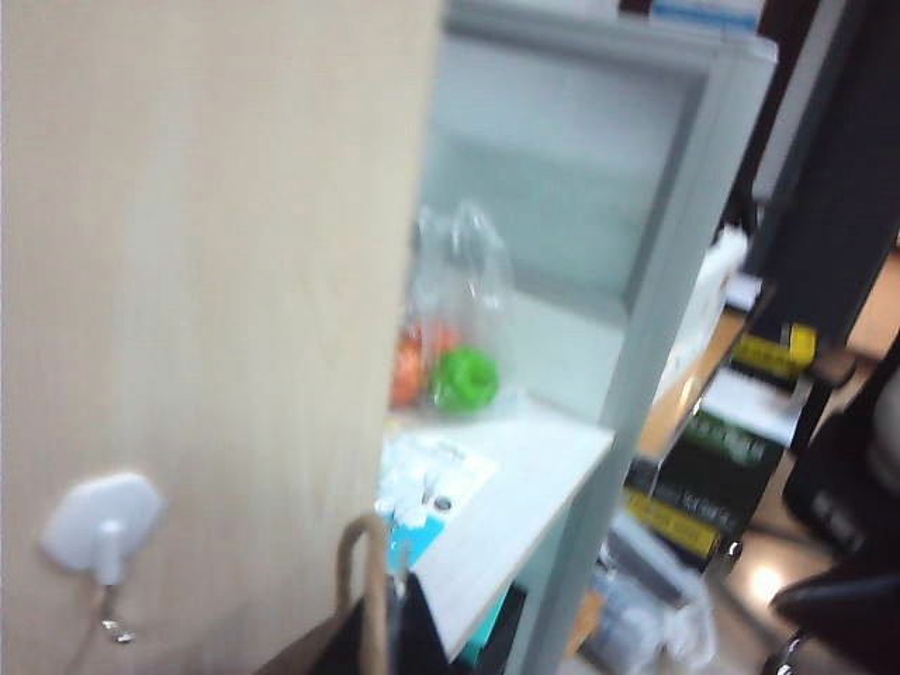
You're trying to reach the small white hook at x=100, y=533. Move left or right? Left.
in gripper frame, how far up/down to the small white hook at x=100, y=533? 5.7 cm down.
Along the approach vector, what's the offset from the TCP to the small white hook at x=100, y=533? 6.7 cm.
